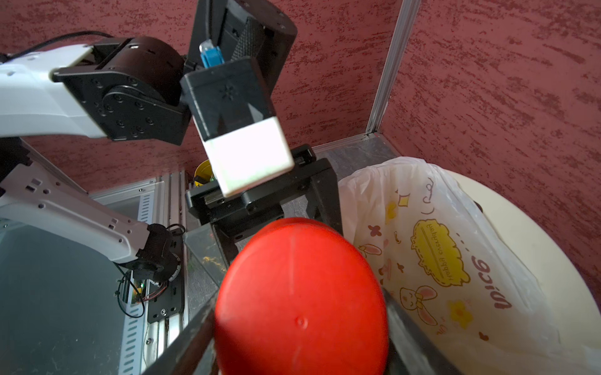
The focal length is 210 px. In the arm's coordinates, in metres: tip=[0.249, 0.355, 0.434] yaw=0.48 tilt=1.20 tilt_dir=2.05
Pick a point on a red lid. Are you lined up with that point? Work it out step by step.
Red lid: pixel (301, 309)
Going straight down, the gripper lands at: (298, 303)
Offset right in the image ≈ 0.001 m
Offset up in the image ≈ -0.007 m
Image right, in the arm's axes = (cos(yaw), sin(yaw)) = (cos(0.48), sin(0.48)) = (0.887, 0.462)
Image up, in the arm's axes = (-sin(yaw), cos(yaw)) = (-0.462, 0.887)
Move = offset right * image right + offset up * image up = 0.001 * (0.887, 0.462) + (-0.007) * (-0.462, 0.887) = (0.004, -0.006) m
New position = tip + move = (0.249, 0.355) + (0.004, -0.006) = (0.253, 0.349) m
Distance to move = sqrt(0.004^2 + (-0.006)^2) = 0.007 m
Lined up (within 0.02 m)? 0.007 < 0.02, so yes
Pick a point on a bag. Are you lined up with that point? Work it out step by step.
Bag: pixel (464, 287)
Going straight down, the gripper lands at: (298, 303)
Offset right in the image ≈ 0.252 m
Offset up in the image ≈ 0.083 m
Image right, in the arm's axes = (cos(yaw), sin(yaw)) = (cos(0.48), sin(0.48)) = (0.887, 0.462)
Image up, in the arm's axes = (-sin(yaw), cos(yaw)) = (-0.462, 0.887)
Move = offset right * image right + offset up * image up = 0.252 * (0.887, 0.462) + 0.083 * (-0.462, 0.887) = (0.185, 0.190) m
New position = tip + move = (0.249, 0.355) + (0.185, 0.190) = (0.434, 0.545) m
Distance to move = sqrt(0.185^2 + 0.190^2) = 0.265 m
Lined up (within 0.02 m)? 0.265 >= 0.02, so no
